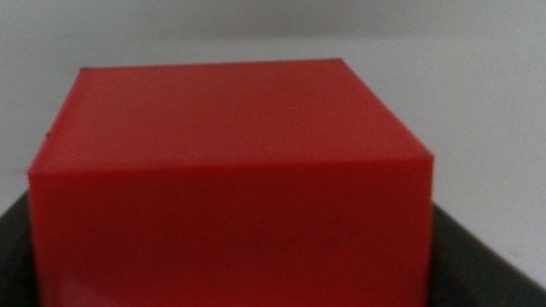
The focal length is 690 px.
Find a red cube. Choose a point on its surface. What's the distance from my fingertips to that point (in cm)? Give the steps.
Where the fingertips would meet: at (221, 243), depth ≈ 11.9 cm
Red cube: at (232, 175), depth ≈ 9.0 cm
Forward = object depth − fingertip depth = 9.0 − 11.9 = -2.9 cm
Right of the fingertips ≈ 0.0 cm
Down from the fingertips ≈ -1.6 cm
Total distance = √(forward² + right² + down²) = √((-2.9)² + 0.0² + (-1.6)²) = 3.3 cm
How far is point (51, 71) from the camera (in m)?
0.190
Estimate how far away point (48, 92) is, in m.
0.192
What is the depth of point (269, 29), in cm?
18.9
